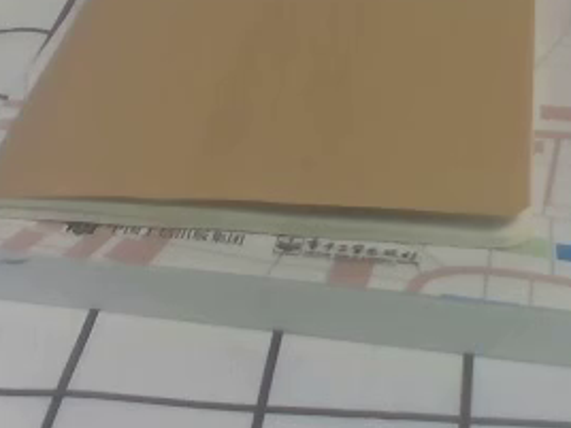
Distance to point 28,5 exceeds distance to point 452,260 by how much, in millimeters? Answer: 140 mm.
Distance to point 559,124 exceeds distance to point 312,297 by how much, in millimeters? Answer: 48 mm.
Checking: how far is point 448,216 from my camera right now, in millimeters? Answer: 320 mm.
